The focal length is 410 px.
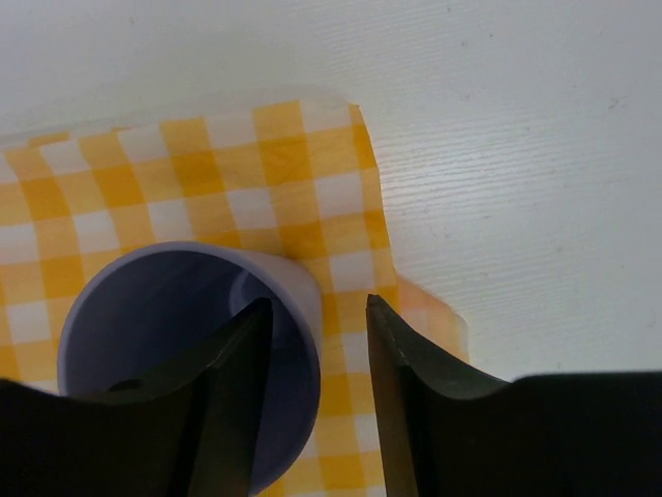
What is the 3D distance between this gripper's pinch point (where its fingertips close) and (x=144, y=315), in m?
0.071

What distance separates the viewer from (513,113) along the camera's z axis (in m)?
0.244

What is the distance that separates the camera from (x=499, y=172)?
0.247 m

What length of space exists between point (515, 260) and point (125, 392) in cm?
23.5

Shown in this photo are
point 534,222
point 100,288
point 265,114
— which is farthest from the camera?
point 534,222

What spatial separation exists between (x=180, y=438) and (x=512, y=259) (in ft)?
0.765

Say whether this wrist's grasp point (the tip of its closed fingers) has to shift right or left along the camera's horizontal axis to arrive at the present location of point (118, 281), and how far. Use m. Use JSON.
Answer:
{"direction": "left", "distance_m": 0.067}

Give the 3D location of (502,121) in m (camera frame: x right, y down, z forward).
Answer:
(0.102, -0.078, 0.245)

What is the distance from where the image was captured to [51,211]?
25.0 cm

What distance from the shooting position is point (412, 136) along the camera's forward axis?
247 millimetres

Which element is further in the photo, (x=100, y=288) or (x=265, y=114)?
(x=265, y=114)

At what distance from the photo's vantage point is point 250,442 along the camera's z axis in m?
0.107

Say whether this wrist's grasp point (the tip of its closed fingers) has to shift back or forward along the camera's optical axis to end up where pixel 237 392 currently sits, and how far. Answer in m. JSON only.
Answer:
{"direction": "back", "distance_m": 0.056}

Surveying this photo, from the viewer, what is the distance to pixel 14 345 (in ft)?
0.854

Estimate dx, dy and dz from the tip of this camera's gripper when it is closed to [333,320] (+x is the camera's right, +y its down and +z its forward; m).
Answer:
(0.006, 0.022, 0.093)

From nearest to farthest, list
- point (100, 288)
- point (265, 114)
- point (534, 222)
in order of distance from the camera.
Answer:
point (100, 288) → point (265, 114) → point (534, 222)

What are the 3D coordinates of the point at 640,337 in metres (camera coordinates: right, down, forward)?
(0.192, 0.053, 0.252)

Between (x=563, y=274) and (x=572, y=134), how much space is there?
85 millimetres

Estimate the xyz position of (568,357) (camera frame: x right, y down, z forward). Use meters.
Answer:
(0.148, 0.067, 0.254)

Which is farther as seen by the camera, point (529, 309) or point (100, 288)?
point (529, 309)

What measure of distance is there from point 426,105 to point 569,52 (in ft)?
0.296

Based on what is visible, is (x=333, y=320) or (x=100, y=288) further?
(x=333, y=320)

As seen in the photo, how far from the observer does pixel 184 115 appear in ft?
0.818

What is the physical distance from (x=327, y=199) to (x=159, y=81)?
0.131 meters

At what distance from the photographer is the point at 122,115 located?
25.2 centimetres

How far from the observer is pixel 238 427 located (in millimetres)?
93

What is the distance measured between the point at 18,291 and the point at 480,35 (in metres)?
0.327
